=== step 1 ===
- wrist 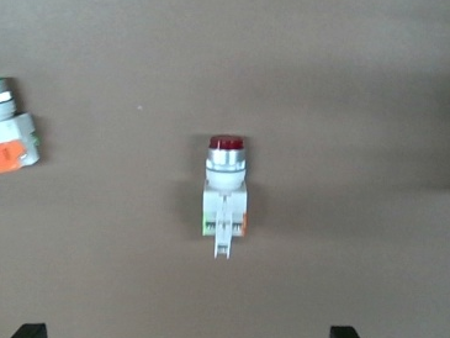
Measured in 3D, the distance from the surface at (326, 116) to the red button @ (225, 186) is 9.3 cm.
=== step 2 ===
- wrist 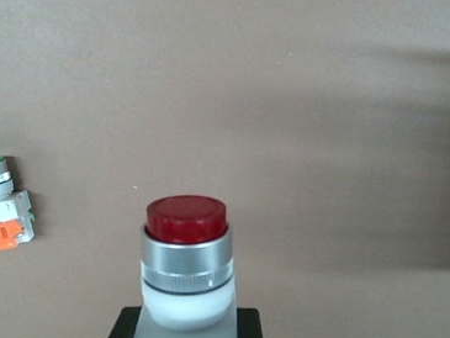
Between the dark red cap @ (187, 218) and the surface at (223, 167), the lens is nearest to the dark red cap @ (187, 218).
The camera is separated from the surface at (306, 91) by 35.2 cm.
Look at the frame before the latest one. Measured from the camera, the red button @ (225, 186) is 33.2 cm away.
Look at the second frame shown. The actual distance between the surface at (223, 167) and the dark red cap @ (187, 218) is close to 22.9 cm.
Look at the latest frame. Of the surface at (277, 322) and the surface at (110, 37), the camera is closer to the surface at (110, 37).
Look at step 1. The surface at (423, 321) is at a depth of 40.7 cm.
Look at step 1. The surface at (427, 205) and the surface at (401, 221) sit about 2.3 cm from each other.
